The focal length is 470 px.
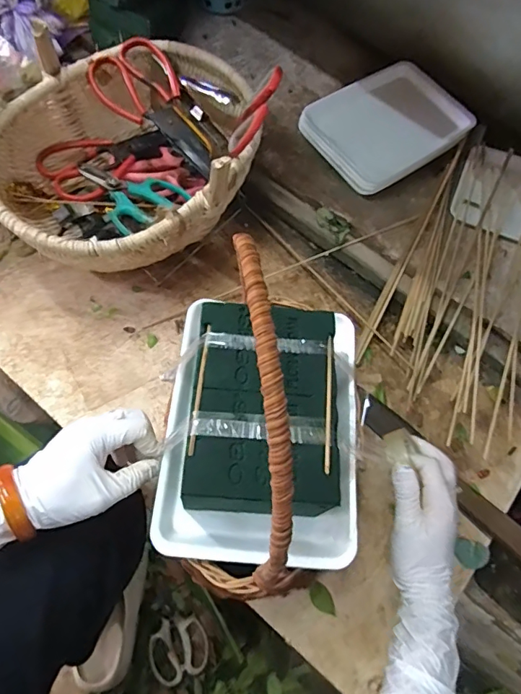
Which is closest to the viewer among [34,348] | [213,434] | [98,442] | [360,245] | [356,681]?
[213,434]

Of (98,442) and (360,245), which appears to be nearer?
(98,442)

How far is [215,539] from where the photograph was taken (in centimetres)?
37.1

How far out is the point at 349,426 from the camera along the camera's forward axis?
414 millimetres

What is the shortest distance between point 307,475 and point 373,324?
1.103 feet

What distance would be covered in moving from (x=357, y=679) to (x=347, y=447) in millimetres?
249

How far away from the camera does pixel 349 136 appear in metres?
0.684

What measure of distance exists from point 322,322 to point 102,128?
483 mm

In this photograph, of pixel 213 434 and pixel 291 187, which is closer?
pixel 213 434

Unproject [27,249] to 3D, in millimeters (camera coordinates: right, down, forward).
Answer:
(-316, -133, 636)

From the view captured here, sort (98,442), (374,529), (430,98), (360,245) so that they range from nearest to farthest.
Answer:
(98,442)
(374,529)
(360,245)
(430,98)

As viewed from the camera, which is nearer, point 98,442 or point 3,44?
point 98,442

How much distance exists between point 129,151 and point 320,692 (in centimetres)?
82.3

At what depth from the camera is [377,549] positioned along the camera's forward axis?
519 mm

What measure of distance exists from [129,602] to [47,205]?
0.639 meters

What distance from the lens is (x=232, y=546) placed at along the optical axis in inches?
14.42

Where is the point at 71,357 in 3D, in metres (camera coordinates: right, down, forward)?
(-0.233, 0.013, 0.577)

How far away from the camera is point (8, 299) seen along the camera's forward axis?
23.87 inches

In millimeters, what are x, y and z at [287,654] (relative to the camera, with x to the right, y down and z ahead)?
(41, 465, 708)

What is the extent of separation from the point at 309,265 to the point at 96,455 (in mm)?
408

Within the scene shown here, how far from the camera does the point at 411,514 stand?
0.407 meters

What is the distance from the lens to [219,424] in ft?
1.103

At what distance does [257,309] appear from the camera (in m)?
0.262
